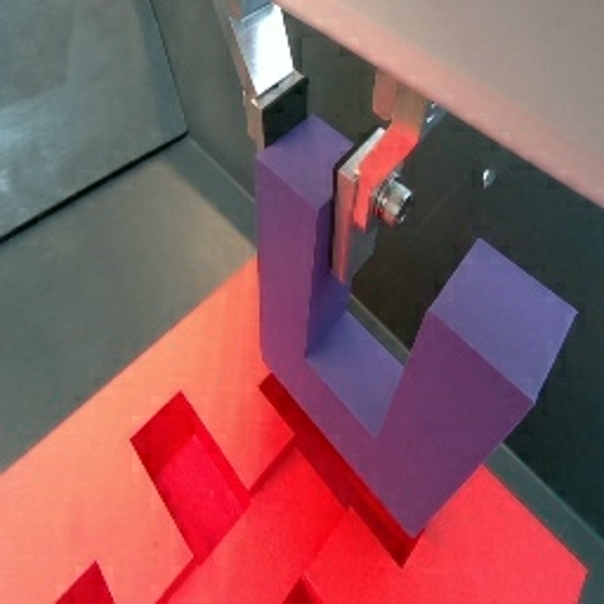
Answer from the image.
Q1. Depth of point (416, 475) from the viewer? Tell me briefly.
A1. Estimated at 14.5 cm.

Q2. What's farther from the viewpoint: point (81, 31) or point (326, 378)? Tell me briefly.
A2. Farther: point (81, 31)

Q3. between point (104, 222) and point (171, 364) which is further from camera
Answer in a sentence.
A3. Point (104, 222) is the farther one.

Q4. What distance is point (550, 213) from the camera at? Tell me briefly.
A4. Roughly 21.0 cm from the viewpoint.

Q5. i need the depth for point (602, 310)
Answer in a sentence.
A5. The depth is 20.5 cm.

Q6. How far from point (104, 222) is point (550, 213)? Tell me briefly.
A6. Roughly 37.1 cm.

